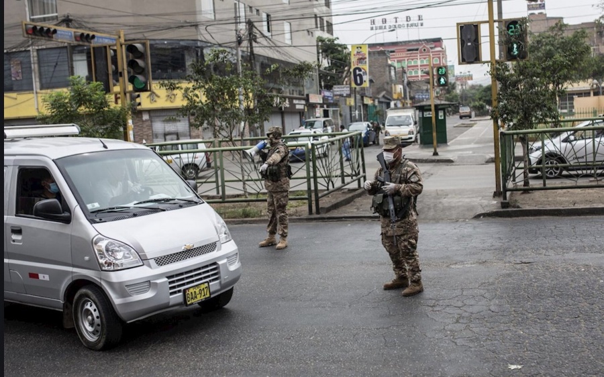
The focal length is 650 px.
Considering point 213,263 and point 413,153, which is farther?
point 413,153

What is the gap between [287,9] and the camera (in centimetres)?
4862

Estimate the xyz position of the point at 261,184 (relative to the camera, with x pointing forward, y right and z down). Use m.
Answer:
(14.46, -0.90, -0.08)

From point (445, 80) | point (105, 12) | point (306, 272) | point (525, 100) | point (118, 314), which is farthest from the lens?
point (105, 12)

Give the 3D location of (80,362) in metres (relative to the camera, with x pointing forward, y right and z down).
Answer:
(5.60, -1.90, 1.49)

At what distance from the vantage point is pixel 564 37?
38938 mm

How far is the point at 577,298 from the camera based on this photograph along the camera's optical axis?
20.8 feet

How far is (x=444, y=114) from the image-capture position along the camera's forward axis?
33.0m

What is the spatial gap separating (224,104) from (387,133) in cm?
2083

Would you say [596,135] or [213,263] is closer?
[213,263]

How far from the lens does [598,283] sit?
680 cm

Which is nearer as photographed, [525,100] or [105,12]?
[525,100]

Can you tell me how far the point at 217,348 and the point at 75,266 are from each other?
1.48 meters

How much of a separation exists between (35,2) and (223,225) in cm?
3474

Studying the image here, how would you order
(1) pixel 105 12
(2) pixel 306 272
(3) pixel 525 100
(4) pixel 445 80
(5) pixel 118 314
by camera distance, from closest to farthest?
(5) pixel 118 314
(2) pixel 306 272
(3) pixel 525 100
(4) pixel 445 80
(1) pixel 105 12

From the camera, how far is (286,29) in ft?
160

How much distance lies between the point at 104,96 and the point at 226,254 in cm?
941

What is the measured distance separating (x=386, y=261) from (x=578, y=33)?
36.8 meters

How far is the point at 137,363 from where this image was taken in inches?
217

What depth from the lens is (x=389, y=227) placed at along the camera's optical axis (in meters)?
6.90

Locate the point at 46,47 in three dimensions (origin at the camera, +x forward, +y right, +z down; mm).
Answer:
(36062, -14059, -7741)

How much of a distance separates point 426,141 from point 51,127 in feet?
86.0

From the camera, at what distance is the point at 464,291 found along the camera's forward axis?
689 centimetres
